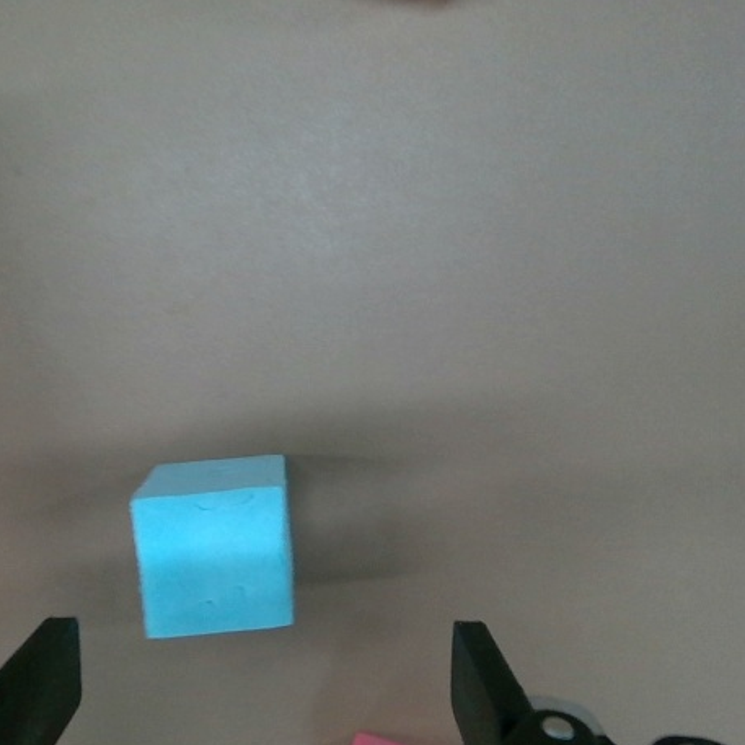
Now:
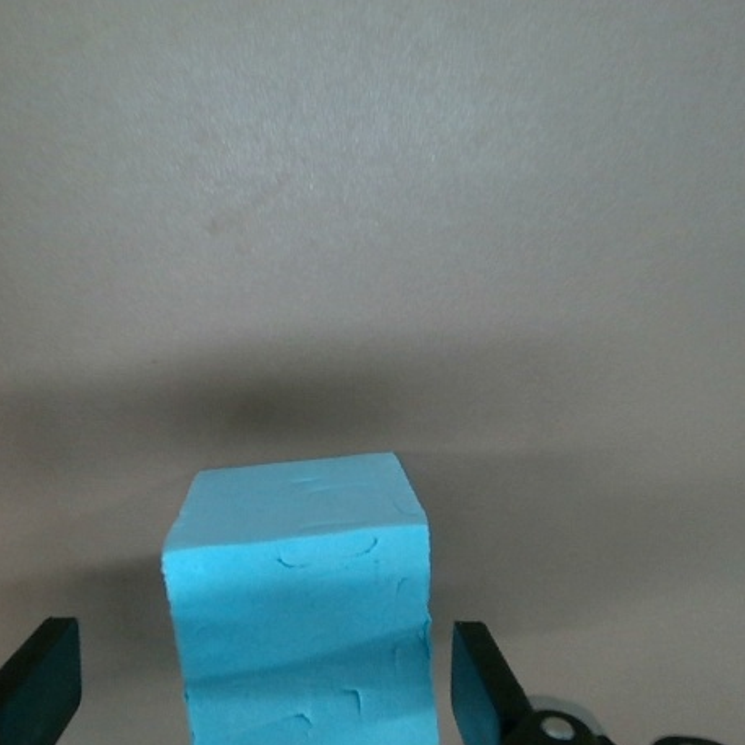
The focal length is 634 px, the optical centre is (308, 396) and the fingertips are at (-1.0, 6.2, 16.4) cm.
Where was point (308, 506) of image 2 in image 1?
[219, 480]
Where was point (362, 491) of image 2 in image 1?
[253, 473]
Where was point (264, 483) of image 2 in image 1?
[197, 470]
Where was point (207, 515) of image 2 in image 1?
[159, 484]
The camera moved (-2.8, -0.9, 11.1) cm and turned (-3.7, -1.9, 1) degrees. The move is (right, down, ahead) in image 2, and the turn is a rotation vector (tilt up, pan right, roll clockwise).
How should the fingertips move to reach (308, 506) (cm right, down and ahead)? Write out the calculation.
Same point in image 1: (219, 480)
Lens distortion: small
Without the rotation = (219, 480) rotated by (3.7, 1.9, -1) degrees = (242, 440)
Shift in x = 242 - 308 = -66 px
Pixels from centre = 242 - 308 = -66 px
Depth = (focal length × move right - pixels from centre × move ahead) / shift = (634 × (-2.8) - (-66) × 11.1) / (-66) = (-1775.2 - (-732.6)) / (-66) = -1042.6 / (-66) = 15.8 cm
Right of the camera = (x - centre x) × depth / focal length = (308 - 308) × 15.8 / 634 = 0.0 cm
Down from the camera = (y - centre y) × depth / focal length = (506 - 396) × 15.8 / 634 = 2.7 cm
Offset = (right, down, depth) - fingertips = (0.0, 2.7, 15.8) - (-1.0, 6.2, 16.4) = (1.0, -3.5, -0.6) cm
Would closing now pinch that exact spot? no
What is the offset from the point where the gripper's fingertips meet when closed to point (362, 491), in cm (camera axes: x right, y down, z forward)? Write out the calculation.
Same point in image 1: (253, 473)
Lens distortion: small
Without the rotation = (253, 473) rotated by (3.7, 1.9, -1) degrees = (275, 432)
Shift in x = 275 - 362 = -87 px
Pixels from centre = 275 - 308 = -33 px
Depth = (focal length × move right - pixels from centre × move ahead) / shift = (634 × (-2.8) - (-33) × 11.1) / (-87) = (-1775.2 - (-366.3)) / (-87) = -1408.9 / (-87) = 16.2 cm
Right of the camera = (x - centre x) × depth / focal length = (362 - 308) × 16.2 / 634 = 1.4 cm
Down from the camera = (y - centre y) × depth / focal length = (491 - 396) × 16.2 / 634 = 2.4 cm
Offset = (right, down, depth) - fingertips = (1.4, 2.4, 16.2) - (-1.0, 6.2, 16.4) = (2.4, -3.8, -0.2) cm
Would closing now pinch that exact spot? no
